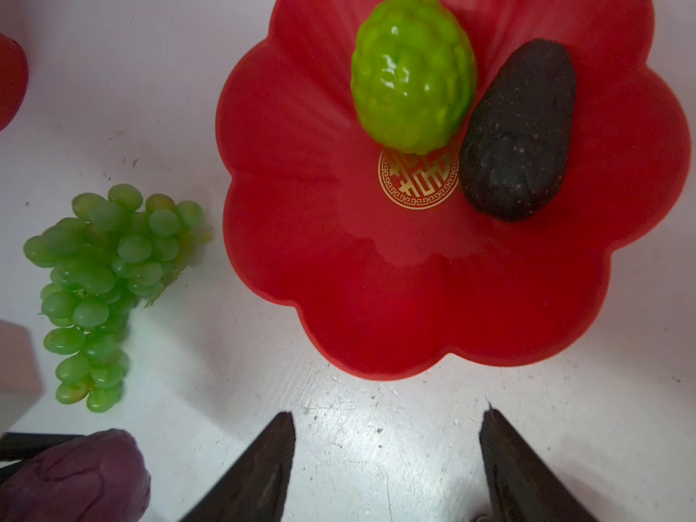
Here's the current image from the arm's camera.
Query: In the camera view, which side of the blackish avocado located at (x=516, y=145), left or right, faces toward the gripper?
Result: left
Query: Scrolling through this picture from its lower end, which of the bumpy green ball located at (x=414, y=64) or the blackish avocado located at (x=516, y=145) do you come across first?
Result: the blackish avocado
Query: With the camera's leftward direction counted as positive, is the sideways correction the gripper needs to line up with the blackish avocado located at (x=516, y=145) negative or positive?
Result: negative
